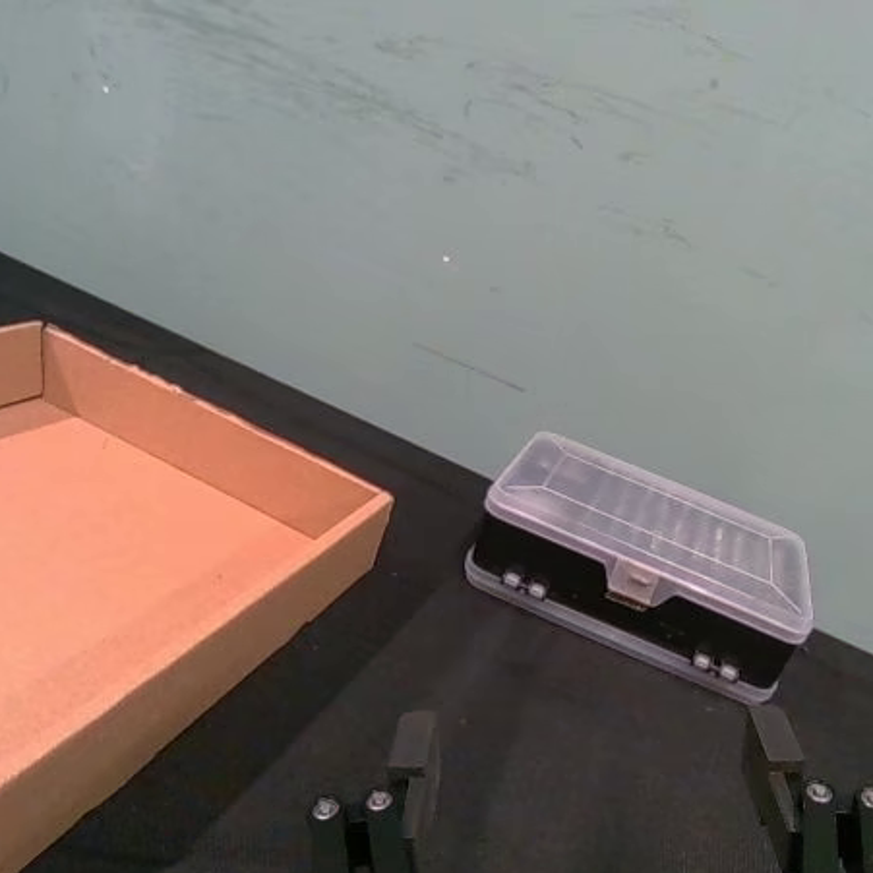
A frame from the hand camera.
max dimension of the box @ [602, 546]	0.154 meters
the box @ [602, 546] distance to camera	0.343 meters
